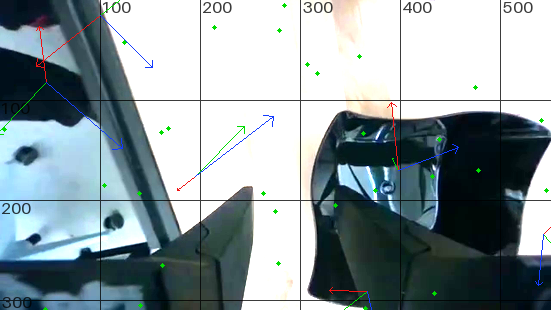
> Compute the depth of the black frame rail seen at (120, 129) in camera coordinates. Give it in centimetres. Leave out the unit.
13
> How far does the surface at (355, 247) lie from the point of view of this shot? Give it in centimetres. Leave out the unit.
9
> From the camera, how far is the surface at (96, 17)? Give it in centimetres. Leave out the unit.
12
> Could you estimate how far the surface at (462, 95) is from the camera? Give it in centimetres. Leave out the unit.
13
